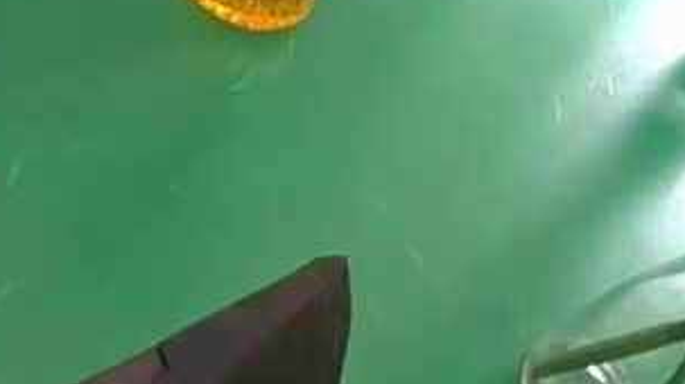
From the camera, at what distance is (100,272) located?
10.62 inches

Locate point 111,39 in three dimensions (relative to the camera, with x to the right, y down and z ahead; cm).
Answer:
(-9.5, -6.5, 33.2)

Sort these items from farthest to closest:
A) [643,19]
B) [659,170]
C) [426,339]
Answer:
[643,19] → [659,170] → [426,339]

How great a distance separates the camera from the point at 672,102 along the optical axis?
46.5cm

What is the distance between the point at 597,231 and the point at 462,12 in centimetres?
16.0

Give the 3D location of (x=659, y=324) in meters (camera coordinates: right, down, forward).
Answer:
(0.112, 0.047, 0.246)

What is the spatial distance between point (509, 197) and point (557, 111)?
0.280ft

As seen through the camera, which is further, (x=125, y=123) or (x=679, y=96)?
(x=679, y=96)

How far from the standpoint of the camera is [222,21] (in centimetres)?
36.0

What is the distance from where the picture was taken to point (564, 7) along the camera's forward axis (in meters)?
0.482

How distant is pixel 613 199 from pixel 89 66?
263 mm

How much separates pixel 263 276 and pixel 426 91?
146 mm

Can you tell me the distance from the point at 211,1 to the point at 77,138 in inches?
3.78

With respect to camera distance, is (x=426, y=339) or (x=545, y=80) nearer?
(x=426, y=339)

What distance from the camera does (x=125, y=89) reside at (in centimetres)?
31.8

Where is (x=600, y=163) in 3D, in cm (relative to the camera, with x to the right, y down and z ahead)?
(14.6, -1.6, 39.8)

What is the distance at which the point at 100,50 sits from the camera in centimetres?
32.5

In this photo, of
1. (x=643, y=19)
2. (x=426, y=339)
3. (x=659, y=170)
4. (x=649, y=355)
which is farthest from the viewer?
(x=643, y=19)

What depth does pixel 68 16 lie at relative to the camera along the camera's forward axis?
0.330 m

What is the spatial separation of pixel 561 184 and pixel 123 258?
0.217 m

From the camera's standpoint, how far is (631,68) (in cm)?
47.0

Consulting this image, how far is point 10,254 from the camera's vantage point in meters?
0.263
